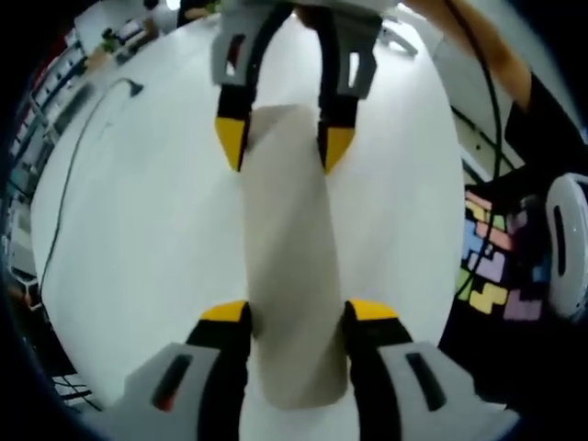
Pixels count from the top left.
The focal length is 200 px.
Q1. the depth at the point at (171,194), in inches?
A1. 6 inches

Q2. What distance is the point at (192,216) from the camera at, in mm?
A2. 150 millimetres

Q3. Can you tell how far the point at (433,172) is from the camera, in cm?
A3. 18 centimetres

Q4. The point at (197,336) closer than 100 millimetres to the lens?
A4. yes

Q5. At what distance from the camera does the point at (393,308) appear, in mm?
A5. 134 millimetres

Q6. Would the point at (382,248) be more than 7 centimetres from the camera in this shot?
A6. yes

